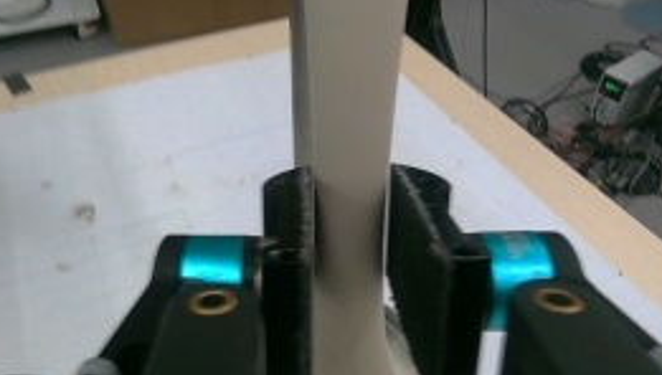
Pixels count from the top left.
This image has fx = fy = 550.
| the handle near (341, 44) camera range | 88 mm |
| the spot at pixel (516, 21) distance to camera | 2201 mm |
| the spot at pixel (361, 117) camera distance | 90 mm |
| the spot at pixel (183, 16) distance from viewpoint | 1971 mm |
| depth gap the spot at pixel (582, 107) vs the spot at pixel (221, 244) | 1680 mm |
